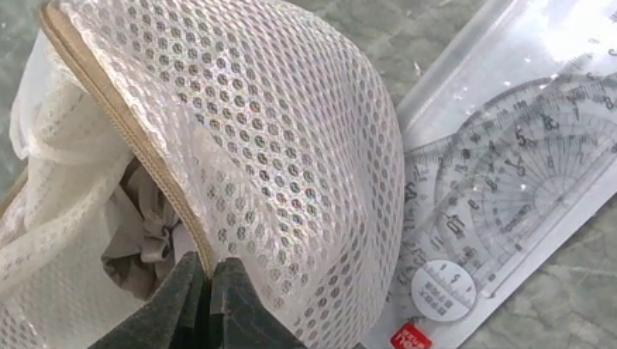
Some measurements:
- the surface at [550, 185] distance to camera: 23 centimetres.
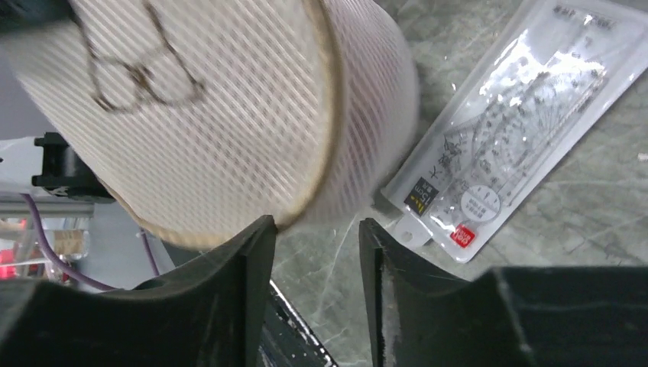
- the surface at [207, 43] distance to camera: 12 centimetres.
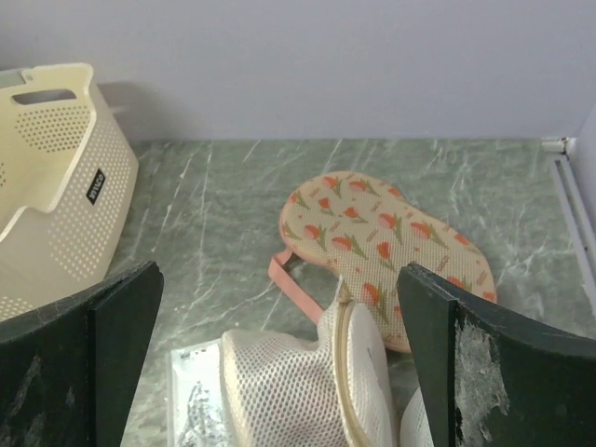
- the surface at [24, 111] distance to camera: 68 centimetres.
